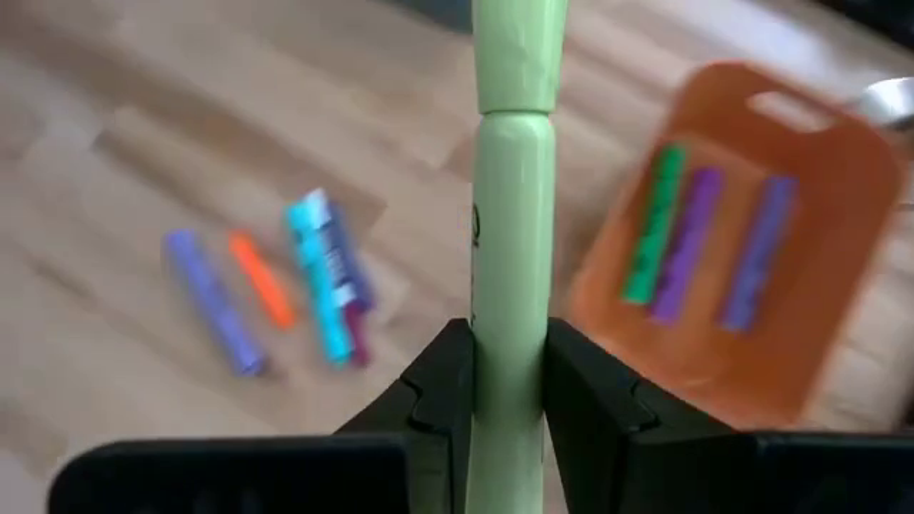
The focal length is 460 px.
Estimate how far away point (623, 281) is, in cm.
33.9
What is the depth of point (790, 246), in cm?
32.8
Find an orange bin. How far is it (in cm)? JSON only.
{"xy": [790, 326], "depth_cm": 29.5}
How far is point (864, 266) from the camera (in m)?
0.264
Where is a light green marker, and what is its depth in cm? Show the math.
Location: (510, 214)
Edges: (471, 256), (551, 257)
Apparent span = √((551 - 471)² + (257 - 256)²) = 80 px
Real span ≈ 1.6 cm
Depth = focal length · real span / apparent span = 460 · 1.6 / 80 = 9.2 cm
